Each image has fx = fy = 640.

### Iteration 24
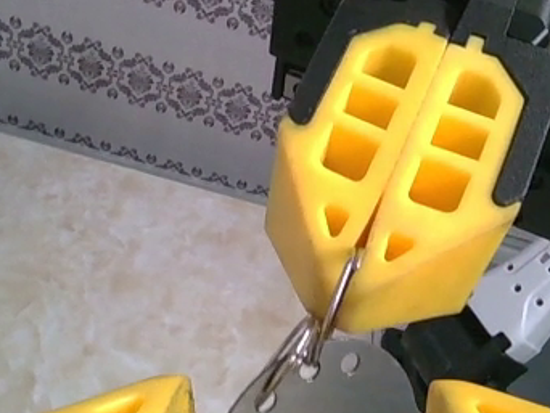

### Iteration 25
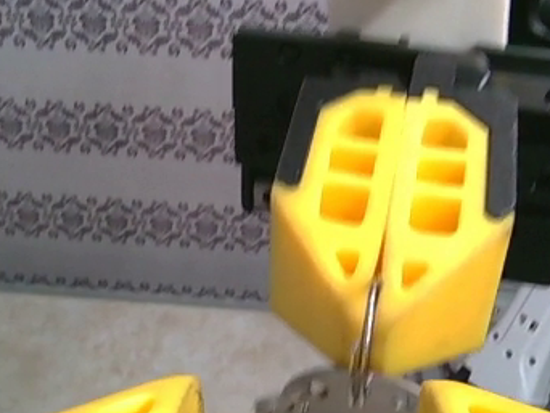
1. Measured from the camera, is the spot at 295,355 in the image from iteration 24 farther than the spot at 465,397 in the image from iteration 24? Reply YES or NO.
YES

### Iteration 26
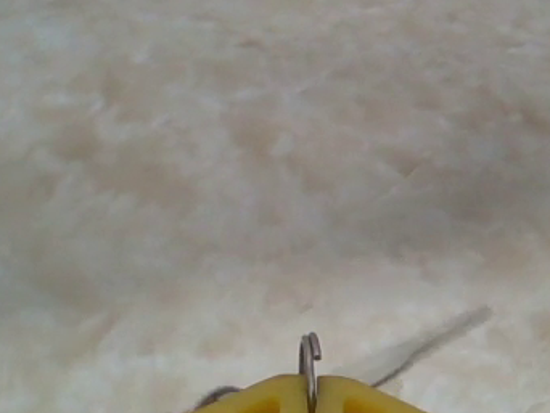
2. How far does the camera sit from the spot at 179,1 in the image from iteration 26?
about 22.0 in
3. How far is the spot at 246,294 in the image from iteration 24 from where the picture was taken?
about 25.2 in

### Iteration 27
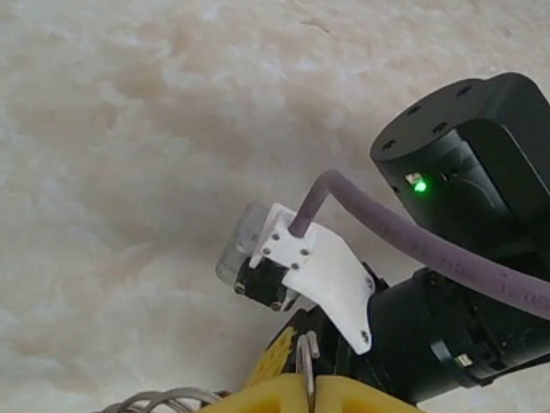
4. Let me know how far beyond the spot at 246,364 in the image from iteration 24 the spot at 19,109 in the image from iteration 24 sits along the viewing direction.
about 8.7 in
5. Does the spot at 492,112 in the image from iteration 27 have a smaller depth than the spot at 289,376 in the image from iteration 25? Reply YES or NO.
YES

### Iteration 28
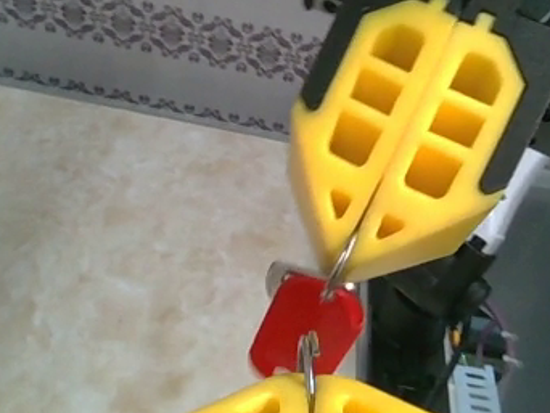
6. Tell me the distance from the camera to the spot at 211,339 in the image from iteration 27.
about 15.3 in

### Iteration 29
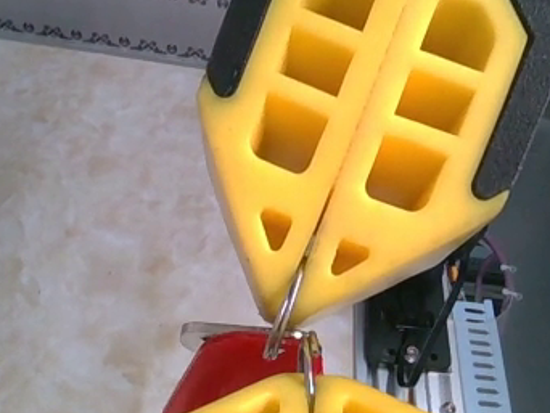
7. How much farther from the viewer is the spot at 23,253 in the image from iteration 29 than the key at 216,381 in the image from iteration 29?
about 17.4 in
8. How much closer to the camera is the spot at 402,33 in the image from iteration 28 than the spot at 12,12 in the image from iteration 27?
12.7 in
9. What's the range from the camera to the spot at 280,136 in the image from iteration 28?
about 32.3 in
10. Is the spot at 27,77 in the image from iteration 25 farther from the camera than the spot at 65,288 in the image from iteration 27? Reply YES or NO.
YES
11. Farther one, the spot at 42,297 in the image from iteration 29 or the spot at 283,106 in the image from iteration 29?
the spot at 42,297 in the image from iteration 29
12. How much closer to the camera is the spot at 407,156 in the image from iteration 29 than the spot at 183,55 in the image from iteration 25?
24.4 in
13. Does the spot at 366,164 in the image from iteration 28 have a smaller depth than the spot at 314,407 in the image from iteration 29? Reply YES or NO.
NO
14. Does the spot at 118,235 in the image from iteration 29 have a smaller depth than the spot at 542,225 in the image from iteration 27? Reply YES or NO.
NO
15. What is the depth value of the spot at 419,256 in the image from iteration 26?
about 19.0 in
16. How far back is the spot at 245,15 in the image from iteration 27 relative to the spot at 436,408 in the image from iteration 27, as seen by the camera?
about 5.1 in
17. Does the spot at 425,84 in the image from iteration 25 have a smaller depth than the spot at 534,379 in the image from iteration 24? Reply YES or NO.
YES
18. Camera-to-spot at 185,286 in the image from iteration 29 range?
about 21.6 in
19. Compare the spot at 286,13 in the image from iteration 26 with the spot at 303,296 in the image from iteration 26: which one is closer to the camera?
the spot at 303,296 in the image from iteration 26
